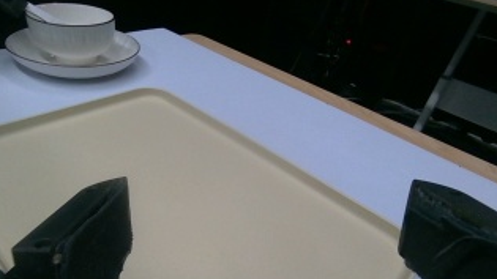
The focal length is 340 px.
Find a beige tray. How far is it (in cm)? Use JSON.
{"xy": [265, 275], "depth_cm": 26.1}
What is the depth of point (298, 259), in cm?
27.7
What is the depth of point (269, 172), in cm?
36.0
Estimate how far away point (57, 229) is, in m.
0.065
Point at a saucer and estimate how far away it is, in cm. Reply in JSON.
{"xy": [30, 57], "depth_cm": 46.1}
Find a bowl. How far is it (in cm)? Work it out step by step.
Position in the image: (74, 40)
Endpoints: (29, 33), (114, 33)
Size in the image = 114 - 29 = 85 px
True size: about 10.7 cm
Distance from the camera = focal length * true size / size in the image = 340 * 10.7 / 85 = 42.8 cm
